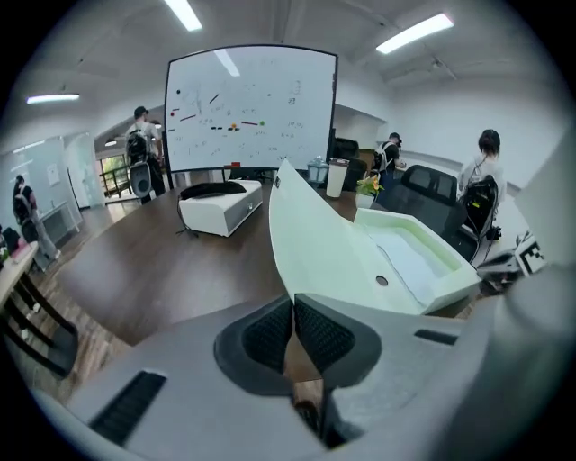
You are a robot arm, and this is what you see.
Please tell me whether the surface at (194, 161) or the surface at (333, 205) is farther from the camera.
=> the surface at (194, 161)
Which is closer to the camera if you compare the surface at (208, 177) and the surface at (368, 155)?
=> the surface at (208, 177)
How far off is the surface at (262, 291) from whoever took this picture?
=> 20.0 centimeters
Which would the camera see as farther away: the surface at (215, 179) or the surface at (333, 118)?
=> the surface at (215, 179)
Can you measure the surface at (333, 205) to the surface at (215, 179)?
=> 269.3 centimeters
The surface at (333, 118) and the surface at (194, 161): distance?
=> 100.7 centimeters
